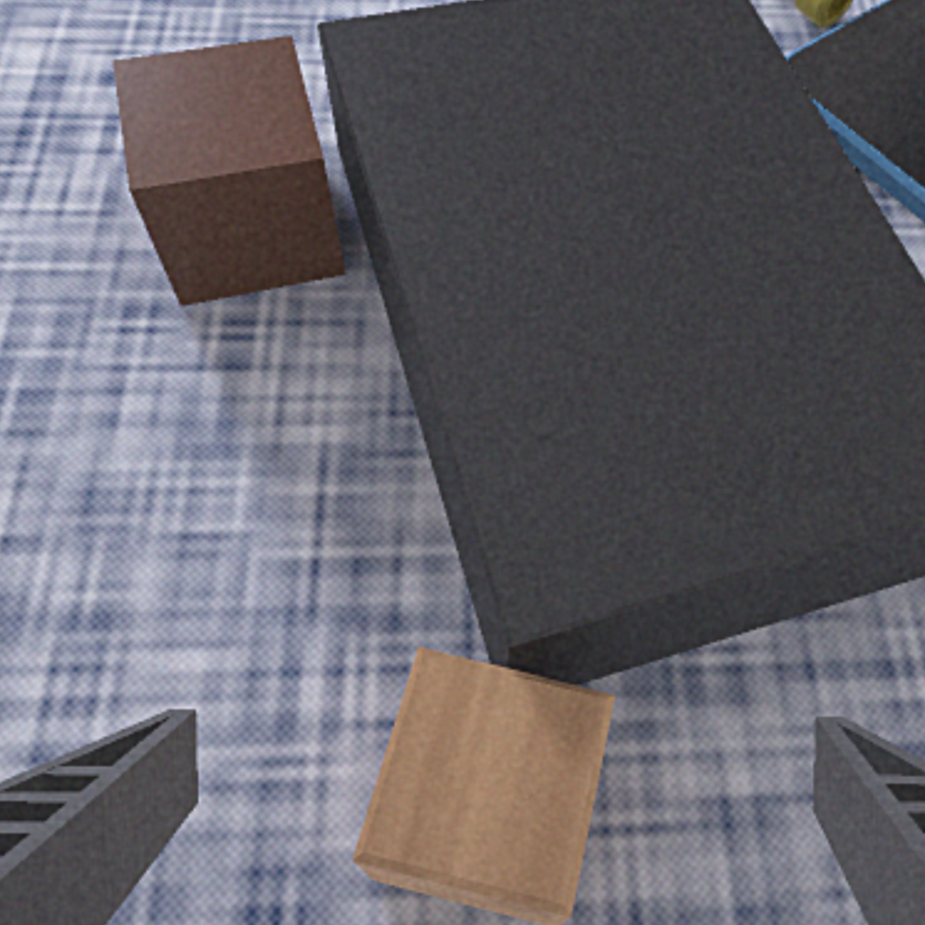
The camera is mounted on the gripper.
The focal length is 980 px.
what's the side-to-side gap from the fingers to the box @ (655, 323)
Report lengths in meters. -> I'd say 0.024 m to the right.
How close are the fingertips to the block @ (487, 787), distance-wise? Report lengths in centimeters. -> The block @ (487, 787) is 1.3 cm away.
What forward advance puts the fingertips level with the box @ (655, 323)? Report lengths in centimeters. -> The box @ (655, 323): 5.0 cm.
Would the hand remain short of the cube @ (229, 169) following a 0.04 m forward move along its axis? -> yes
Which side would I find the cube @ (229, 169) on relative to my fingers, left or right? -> Going by the photo, left.
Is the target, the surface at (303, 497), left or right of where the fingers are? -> The surface at (303, 497)? left.
